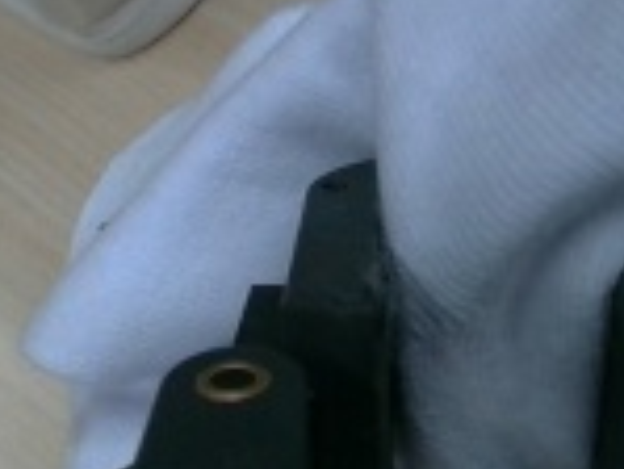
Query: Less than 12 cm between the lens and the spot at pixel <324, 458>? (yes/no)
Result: yes
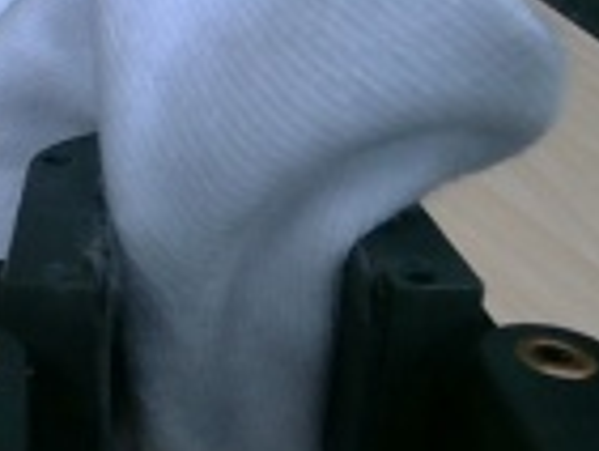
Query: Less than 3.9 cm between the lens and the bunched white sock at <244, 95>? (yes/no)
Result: no
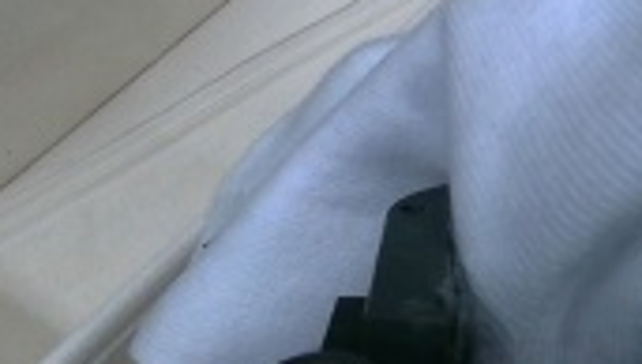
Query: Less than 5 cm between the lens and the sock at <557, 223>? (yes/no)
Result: no
